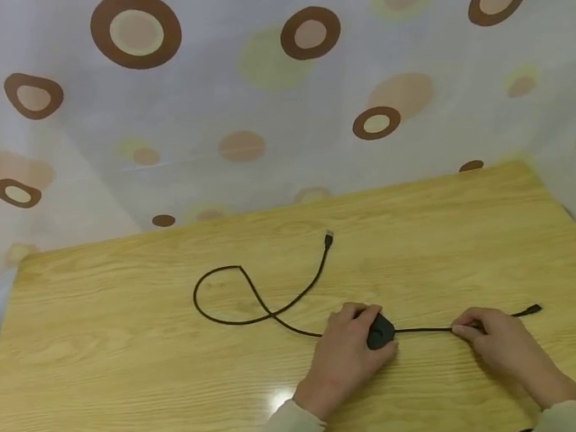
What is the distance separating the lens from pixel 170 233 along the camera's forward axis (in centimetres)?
79.5

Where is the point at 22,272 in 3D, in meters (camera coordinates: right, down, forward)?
(-0.513, 0.120, 0.770)

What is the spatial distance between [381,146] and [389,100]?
0.105 meters

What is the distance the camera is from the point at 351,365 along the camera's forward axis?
0.520 metres

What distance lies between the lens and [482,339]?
0.559 meters

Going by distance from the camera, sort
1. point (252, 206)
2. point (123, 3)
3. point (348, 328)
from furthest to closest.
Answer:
point (252, 206) → point (348, 328) → point (123, 3)

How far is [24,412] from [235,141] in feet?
1.826

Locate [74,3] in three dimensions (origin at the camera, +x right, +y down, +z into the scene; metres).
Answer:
(-0.231, -0.256, 0.428)

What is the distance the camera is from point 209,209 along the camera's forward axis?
0.783m

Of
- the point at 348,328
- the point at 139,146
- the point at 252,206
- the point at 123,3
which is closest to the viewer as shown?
the point at 123,3

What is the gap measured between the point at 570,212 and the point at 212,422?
661mm

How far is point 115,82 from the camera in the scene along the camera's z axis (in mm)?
511

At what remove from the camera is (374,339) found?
0.593 m

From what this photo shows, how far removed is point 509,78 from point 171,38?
48.0 centimetres

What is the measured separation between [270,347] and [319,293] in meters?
0.121

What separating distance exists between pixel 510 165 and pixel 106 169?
2.320ft

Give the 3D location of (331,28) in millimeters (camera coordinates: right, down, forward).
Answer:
(51, -254, 513)

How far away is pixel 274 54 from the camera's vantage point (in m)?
0.531

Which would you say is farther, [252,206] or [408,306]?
[252,206]

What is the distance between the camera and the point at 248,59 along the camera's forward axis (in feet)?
1.726

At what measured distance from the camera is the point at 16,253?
764mm
